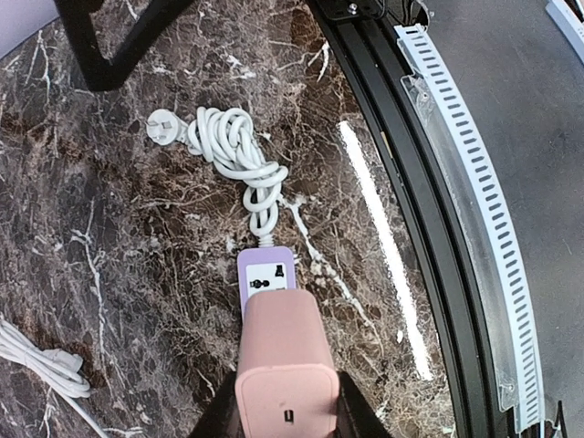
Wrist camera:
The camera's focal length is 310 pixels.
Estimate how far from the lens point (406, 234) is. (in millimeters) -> 291mm.
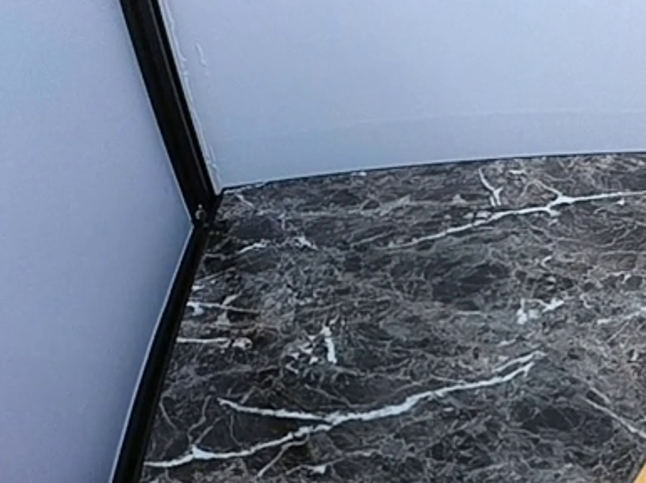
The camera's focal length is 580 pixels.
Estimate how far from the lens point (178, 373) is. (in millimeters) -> 436mm.
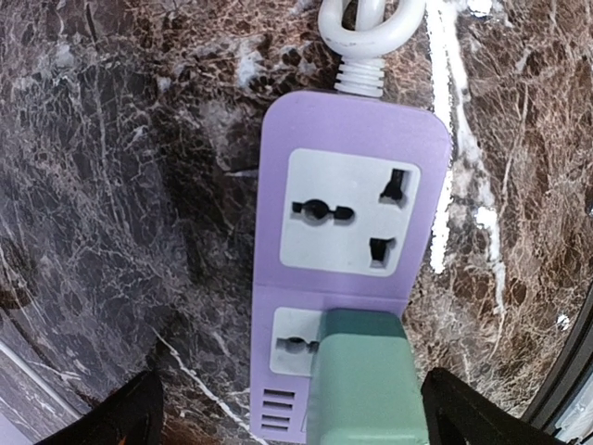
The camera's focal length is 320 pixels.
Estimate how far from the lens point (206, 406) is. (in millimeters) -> 180mm.
